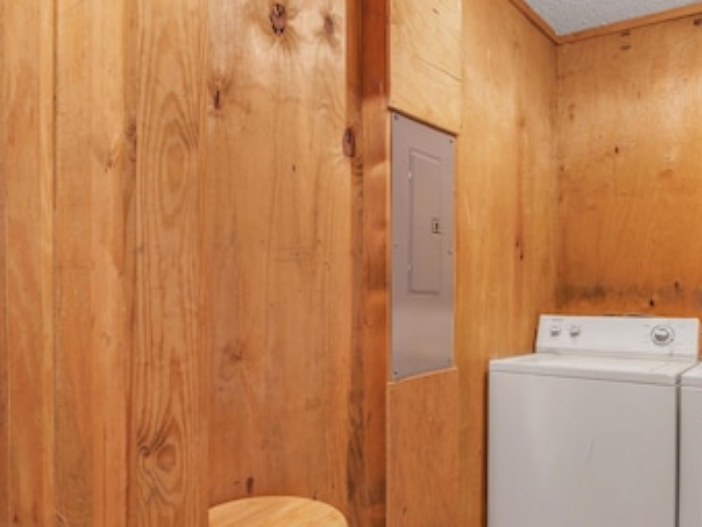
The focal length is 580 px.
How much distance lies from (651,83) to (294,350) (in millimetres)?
2117

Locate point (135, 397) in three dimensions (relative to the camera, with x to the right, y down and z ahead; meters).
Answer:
(-0.31, 0.19, 0.82)

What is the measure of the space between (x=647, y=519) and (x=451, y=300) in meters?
0.94

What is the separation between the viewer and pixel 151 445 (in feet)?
2.73

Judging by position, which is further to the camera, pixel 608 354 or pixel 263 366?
pixel 608 354

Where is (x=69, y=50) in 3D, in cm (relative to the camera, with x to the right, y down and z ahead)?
(-41, -31, 87)

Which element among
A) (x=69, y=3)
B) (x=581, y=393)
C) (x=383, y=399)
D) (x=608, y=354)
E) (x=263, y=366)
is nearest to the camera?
(x=69, y=3)

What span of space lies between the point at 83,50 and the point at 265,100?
1.60ft

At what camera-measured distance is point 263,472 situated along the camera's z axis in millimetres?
1253

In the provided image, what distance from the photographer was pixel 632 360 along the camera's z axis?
7.32 feet

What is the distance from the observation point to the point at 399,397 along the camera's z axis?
5.11 ft

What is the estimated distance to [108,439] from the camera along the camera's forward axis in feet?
2.65

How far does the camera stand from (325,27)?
146 cm

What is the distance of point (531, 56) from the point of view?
2.59m

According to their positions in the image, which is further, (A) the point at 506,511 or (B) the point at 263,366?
(A) the point at 506,511

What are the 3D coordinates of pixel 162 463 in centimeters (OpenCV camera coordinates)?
(-28, 30, 85)

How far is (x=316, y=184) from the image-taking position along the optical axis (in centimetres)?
142

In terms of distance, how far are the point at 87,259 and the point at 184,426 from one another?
0.94 feet

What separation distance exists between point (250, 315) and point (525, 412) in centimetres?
124

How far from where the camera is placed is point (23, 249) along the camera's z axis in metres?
0.92

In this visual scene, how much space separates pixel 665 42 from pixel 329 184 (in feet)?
6.29

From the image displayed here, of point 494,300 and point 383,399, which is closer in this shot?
point 383,399

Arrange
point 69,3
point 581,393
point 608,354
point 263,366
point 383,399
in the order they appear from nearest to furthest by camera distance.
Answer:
point 69,3 < point 263,366 < point 383,399 < point 581,393 < point 608,354
